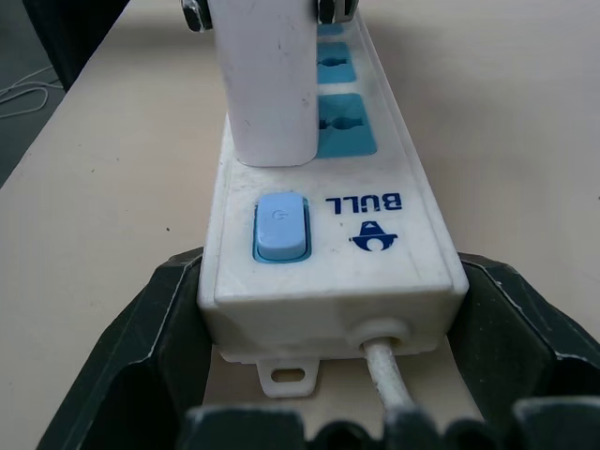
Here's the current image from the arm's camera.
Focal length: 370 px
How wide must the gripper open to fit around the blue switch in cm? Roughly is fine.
Probably around 1 cm.
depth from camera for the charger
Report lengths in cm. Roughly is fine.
About 8 cm from the camera.
